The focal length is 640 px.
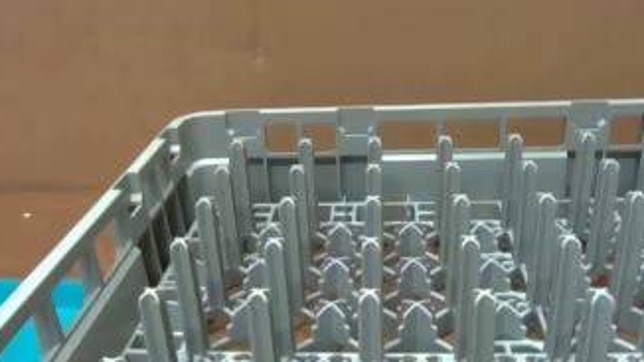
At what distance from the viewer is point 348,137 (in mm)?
537

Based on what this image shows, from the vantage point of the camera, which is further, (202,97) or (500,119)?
(202,97)

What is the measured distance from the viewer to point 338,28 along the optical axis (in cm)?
57.6

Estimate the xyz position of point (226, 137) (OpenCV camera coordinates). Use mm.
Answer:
(-80, -36, 543)

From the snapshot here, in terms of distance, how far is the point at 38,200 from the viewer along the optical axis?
0.657m

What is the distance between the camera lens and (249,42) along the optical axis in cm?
59.1

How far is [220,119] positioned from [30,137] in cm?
24.7

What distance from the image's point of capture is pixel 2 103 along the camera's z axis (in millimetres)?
651

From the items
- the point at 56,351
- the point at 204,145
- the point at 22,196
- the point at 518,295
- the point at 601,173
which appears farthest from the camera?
the point at 22,196

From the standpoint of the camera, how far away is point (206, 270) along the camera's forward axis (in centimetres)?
41.5

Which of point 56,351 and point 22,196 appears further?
point 22,196

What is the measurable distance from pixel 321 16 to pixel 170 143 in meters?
0.178

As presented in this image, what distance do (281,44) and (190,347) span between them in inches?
12.21

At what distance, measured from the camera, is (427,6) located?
560 mm

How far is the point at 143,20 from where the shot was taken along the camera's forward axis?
0.598 metres

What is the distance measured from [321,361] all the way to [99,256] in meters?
0.167

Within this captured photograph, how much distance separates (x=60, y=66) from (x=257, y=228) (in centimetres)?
26.6

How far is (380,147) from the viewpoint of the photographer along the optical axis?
20.78 inches

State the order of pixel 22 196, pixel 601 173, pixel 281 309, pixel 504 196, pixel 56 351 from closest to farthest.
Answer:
pixel 56 351, pixel 281 309, pixel 601 173, pixel 504 196, pixel 22 196

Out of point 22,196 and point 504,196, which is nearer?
point 504,196

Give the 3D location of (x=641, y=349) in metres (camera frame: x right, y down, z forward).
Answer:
(0.186, 0.098, 0.366)

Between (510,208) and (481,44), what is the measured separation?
0.157 m

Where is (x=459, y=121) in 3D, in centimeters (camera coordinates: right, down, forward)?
(11.7, -5.0, 54.6)
